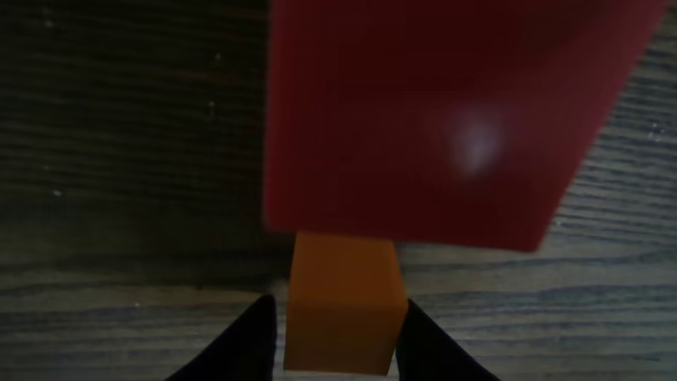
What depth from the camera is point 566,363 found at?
0.406 feet

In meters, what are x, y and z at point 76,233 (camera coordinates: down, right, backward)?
(0.012, -0.070, -0.093)

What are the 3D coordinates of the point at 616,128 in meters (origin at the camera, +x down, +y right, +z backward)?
(-0.015, 0.068, -0.081)

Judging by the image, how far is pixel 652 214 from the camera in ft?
0.304

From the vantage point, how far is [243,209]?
9.0 cm

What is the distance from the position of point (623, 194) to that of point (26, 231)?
6.32 inches

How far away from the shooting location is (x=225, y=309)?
10.8 centimetres

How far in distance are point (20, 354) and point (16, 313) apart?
0.82 inches

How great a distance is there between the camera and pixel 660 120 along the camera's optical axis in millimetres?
80

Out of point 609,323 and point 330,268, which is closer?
point 330,268

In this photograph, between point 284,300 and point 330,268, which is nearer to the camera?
point 330,268

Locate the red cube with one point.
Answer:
[444, 116]

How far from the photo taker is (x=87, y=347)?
0.383 ft

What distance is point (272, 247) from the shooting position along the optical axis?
0.316 feet

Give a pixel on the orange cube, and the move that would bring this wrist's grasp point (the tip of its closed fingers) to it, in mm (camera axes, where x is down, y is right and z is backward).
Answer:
(344, 280), offset (-16, 3, 19)

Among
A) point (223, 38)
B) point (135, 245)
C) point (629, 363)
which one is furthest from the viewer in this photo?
point (629, 363)

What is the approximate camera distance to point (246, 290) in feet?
0.342

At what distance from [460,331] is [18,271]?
0.453 feet

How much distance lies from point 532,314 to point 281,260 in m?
0.084
